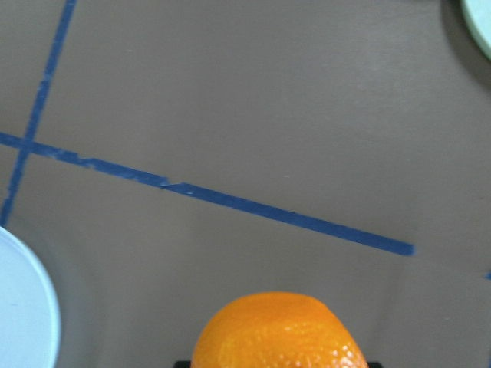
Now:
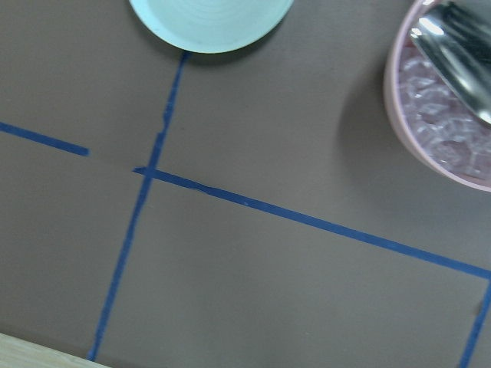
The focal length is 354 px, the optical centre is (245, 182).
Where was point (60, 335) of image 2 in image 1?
out of view
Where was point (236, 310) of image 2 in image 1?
out of view
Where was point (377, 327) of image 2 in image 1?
out of view
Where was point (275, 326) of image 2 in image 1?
out of view
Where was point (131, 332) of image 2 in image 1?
out of view
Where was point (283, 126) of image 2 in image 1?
out of view
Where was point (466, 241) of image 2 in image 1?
out of view
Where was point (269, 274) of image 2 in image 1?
out of view
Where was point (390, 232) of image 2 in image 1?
out of view
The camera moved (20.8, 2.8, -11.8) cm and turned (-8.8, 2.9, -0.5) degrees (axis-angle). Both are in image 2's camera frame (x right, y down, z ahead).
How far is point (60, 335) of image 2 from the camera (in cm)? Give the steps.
Match in image 1: out of view, so can't triangulate
Depth: about 41.0 cm
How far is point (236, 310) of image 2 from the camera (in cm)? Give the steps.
Match in image 1: out of view, so can't triangulate
Depth: about 39.6 cm
